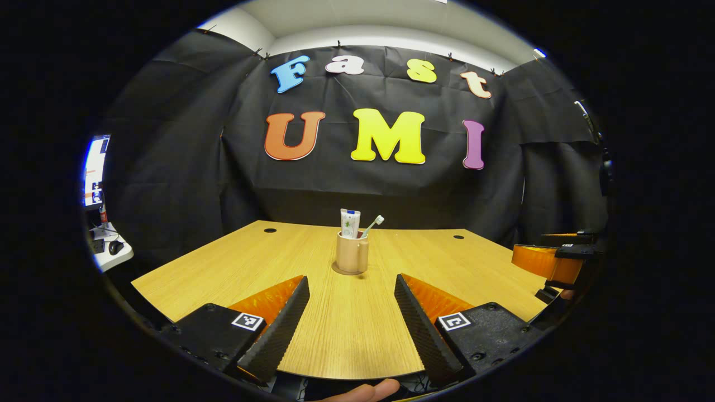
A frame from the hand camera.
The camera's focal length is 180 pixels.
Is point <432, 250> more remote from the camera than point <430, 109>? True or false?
false

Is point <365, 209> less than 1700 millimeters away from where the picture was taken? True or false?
true

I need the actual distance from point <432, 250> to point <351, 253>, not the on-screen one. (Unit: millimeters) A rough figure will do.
320 millimeters

